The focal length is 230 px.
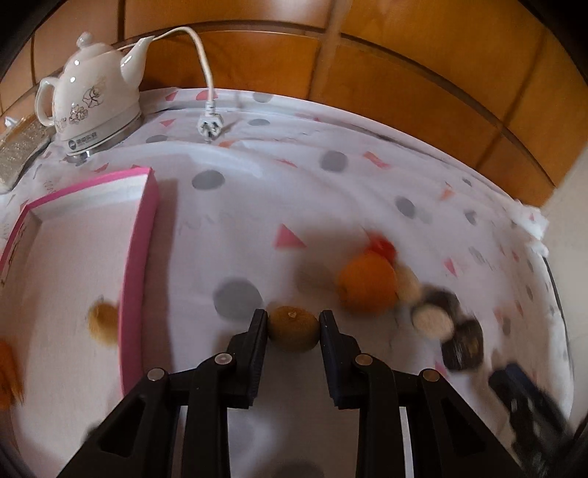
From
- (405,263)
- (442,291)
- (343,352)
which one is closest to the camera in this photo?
(343,352)

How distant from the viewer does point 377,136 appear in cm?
32.7

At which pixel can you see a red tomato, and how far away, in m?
(382, 247), 0.165 m

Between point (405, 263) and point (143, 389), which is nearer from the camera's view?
point (143, 389)

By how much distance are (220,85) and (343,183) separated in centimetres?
28.5

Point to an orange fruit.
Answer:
(7, 375)

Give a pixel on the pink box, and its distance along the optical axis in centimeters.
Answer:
(137,272), 11.7 centimeters

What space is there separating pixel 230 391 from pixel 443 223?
0.295 m

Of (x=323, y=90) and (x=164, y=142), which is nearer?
(x=164, y=142)

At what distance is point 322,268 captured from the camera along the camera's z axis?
0.167 m

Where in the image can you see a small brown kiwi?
[293,328]

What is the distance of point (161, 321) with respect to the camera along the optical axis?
0.118 meters

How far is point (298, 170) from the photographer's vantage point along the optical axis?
219mm

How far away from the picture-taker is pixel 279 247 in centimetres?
16.9

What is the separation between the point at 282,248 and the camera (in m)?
0.169

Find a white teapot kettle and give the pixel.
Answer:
(92,107)

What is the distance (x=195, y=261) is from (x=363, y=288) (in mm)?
112

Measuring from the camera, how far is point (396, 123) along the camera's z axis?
12.70 inches

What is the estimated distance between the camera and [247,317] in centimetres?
13.3

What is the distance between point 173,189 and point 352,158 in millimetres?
189

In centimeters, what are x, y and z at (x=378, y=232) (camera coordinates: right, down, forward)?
(8.2, -2.2, 20.3)

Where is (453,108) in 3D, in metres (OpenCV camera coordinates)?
(0.296, -0.270, 0.265)
